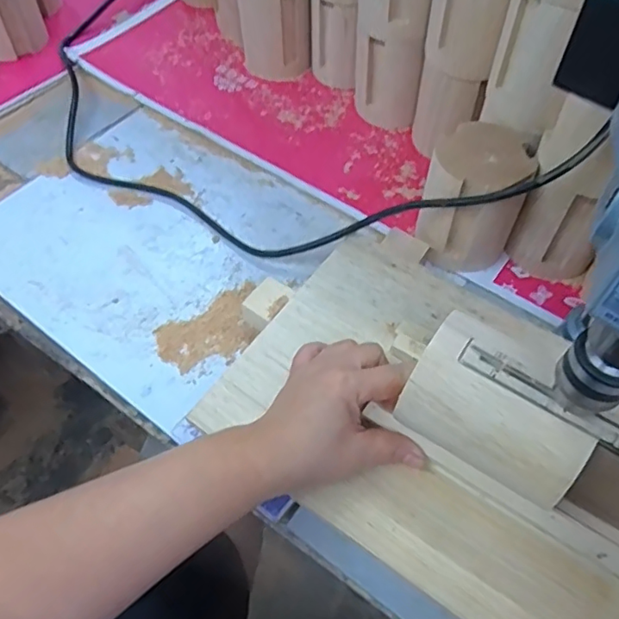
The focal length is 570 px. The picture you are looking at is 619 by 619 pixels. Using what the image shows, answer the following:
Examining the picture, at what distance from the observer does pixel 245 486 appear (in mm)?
320

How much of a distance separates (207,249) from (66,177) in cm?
18.0

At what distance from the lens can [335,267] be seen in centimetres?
47.0

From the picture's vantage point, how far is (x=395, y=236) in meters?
0.493

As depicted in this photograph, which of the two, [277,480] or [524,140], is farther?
[524,140]

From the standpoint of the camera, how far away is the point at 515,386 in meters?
0.312

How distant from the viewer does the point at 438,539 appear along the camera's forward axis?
349mm

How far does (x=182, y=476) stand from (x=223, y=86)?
49.3 centimetres

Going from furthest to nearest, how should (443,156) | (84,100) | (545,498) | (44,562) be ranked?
(84,100)
(443,156)
(545,498)
(44,562)

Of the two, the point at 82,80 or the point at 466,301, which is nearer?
the point at 466,301

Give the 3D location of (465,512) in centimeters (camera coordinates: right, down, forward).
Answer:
(9.7, 12.6, 35.6)

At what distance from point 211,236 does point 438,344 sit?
27.5cm

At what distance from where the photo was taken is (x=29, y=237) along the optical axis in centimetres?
52.8

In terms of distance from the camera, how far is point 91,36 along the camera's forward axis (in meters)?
0.717

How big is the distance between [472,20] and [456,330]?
0.283 meters

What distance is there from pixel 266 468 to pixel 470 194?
10.01 inches

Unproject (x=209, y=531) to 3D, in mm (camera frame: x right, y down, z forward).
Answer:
(-55, 122, 316)

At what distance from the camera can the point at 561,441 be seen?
0.300 meters

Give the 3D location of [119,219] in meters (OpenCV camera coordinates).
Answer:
(-0.180, -0.085, 0.542)

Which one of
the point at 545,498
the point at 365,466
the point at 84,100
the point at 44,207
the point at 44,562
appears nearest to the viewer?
the point at 44,562

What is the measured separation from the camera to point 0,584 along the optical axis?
0.262 metres

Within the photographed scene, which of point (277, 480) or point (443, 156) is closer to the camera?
point (277, 480)

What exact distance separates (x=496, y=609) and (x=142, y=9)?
77.7cm
